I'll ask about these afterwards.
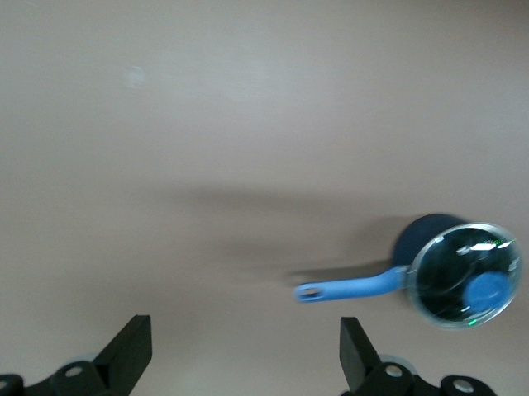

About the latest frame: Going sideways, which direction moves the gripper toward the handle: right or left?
right
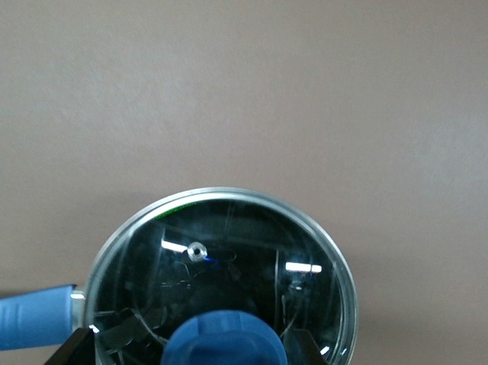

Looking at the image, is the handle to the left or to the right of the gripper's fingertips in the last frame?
left
